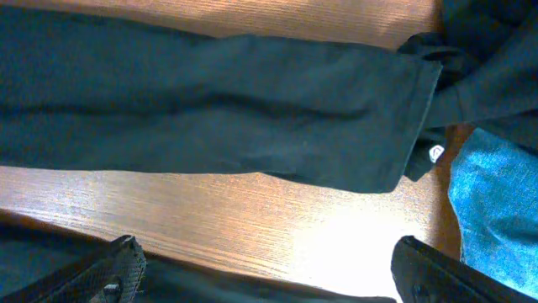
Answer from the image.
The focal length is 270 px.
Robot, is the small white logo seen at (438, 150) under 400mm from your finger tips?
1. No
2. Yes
2
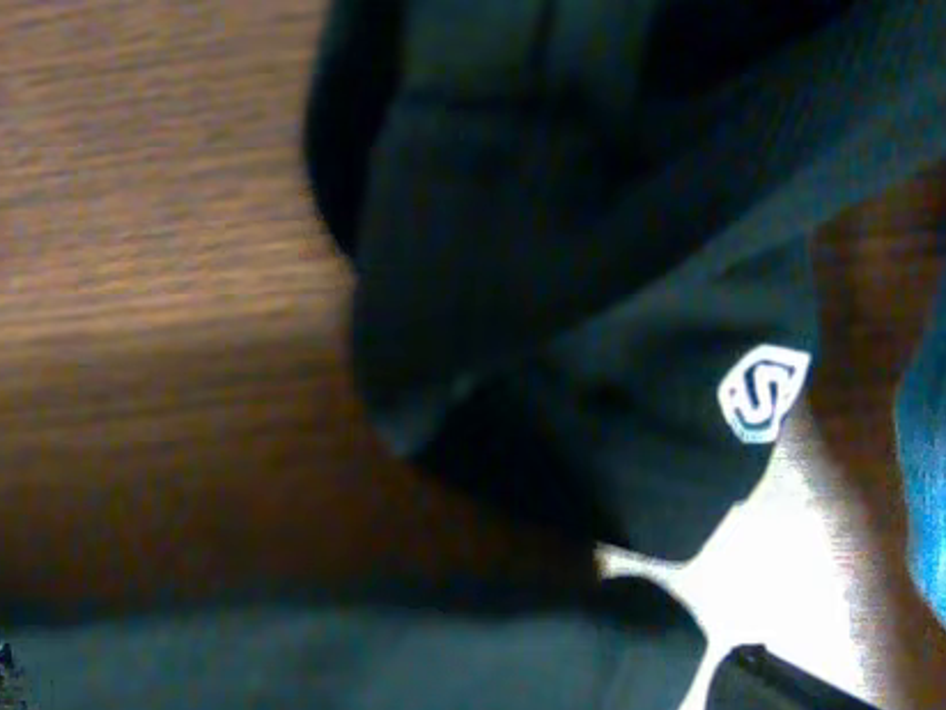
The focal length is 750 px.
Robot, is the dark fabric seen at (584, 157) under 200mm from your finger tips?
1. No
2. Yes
2
